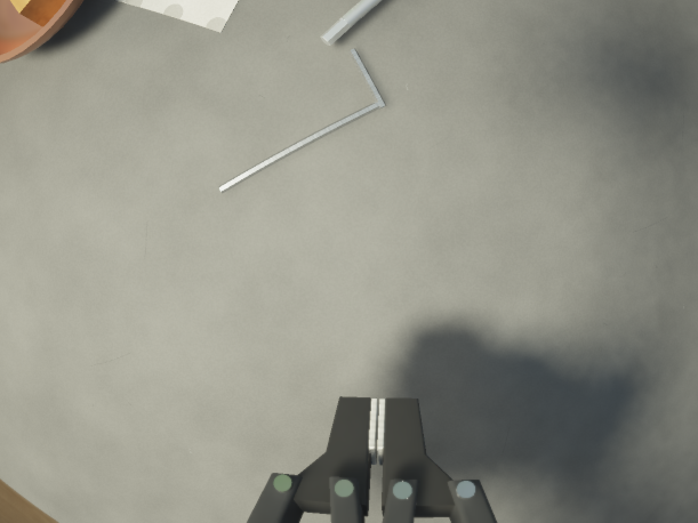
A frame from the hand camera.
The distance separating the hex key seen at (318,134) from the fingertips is 9 cm.
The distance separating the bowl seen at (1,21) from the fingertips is 22 cm.
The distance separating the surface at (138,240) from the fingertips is 11 cm.
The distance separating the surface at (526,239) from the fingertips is 9 cm.
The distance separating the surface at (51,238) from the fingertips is 14 cm.
